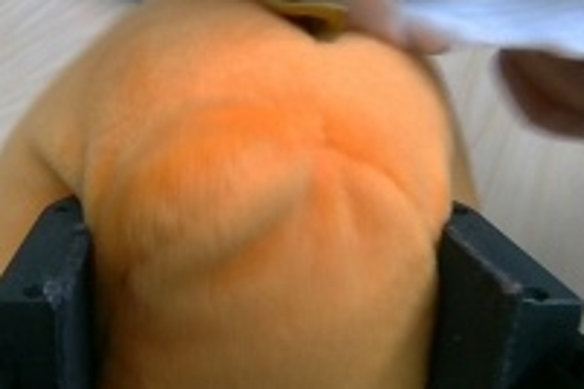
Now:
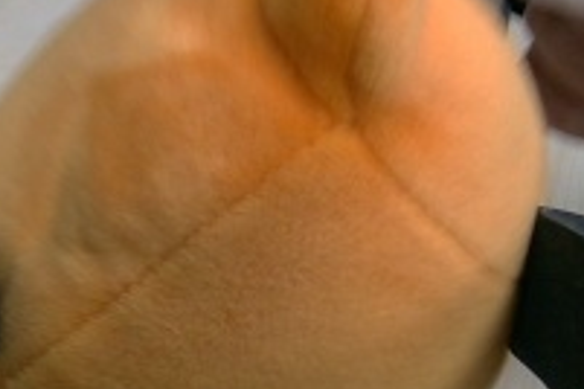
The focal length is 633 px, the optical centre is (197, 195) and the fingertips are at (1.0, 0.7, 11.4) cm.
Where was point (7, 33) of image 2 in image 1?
[13, 66]
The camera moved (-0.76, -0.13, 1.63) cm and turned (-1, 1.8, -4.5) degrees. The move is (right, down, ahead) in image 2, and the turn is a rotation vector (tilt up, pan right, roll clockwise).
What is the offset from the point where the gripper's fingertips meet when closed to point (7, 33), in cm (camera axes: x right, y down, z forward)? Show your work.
In image 1: (13, 66)
Lens distortion: small
Without the rotation = (13, 66) rotated by (1, -1.8, 4.5) degrees = (2, 38)
Shift in x = 2 - 7 = -5 px, too small to triangulate
Estimated depth ~ 27.7 cm
Right of the camera = (x - centre x) * depth / focal length = (7 - 197) * 27.7 / 633 = -8.3 cm
Down from the camera = (y - centre y) * depth / focal length = (33 - 195) * 27.7 / 633 = -7.1 cm
From the fingertips = (right, down, depth) - fingertips = (-8.3, -7.1, 27.7) - (1.0, 0.7, 11.4) = (-9.3, -7.8, 16.3) cm
Is that point where the fingertips would close? no
